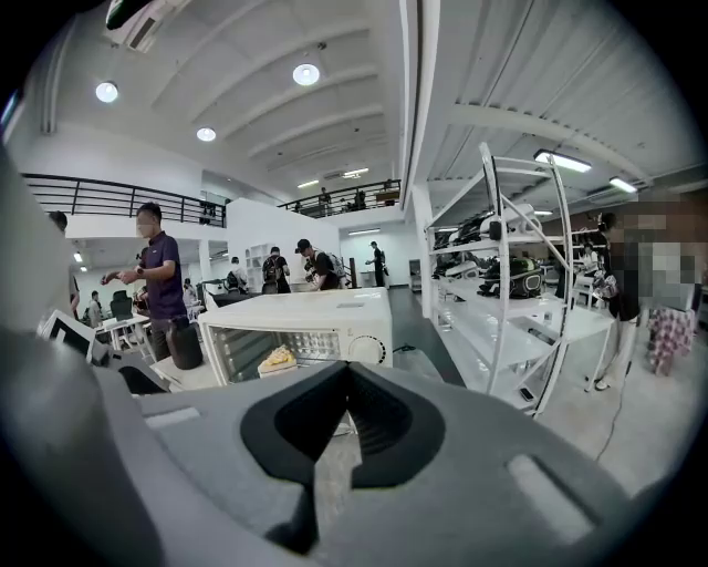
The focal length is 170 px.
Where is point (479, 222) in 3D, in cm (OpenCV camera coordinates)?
(111.6, -50.7, 119.4)

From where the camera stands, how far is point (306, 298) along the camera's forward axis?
417mm

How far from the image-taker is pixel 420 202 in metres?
2.501

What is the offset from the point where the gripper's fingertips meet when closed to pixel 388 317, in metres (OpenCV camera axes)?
(0.062, -0.001, 0.126)

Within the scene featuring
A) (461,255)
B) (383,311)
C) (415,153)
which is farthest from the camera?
(461,255)

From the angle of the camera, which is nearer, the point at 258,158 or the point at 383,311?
the point at 383,311

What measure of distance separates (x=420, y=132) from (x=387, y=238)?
413.9cm

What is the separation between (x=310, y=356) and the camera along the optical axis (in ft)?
1.797

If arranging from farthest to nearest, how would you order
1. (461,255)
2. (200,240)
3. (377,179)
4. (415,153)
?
(377,179) → (200,240) → (461,255) → (415,153)

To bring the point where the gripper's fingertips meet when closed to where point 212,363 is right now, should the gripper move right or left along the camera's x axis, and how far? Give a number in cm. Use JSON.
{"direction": "left", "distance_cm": 32.5}

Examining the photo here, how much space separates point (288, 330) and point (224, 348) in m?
0.239

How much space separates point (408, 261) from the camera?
5.422 metres

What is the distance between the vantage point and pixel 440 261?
2.375 m

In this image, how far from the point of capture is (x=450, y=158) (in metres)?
2.039

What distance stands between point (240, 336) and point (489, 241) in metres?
1.256

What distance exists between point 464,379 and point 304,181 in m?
9.180

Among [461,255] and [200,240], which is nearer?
[461,255]

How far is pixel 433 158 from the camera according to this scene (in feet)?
5.605

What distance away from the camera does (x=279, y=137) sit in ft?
15.246

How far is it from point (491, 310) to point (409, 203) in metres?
3.381

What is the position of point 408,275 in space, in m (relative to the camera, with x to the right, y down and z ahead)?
(1.971, -0.185, 5.481)

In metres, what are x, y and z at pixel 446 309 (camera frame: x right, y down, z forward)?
(1.396, 0.421, 2.225)

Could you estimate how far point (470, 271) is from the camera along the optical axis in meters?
1.856

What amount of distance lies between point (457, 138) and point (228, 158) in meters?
7.170

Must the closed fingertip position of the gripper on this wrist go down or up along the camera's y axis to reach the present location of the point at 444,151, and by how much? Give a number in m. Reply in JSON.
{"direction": "up", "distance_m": 1.913}

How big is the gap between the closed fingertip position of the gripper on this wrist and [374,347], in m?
0.132

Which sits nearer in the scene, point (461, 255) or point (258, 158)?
point (461, 255)
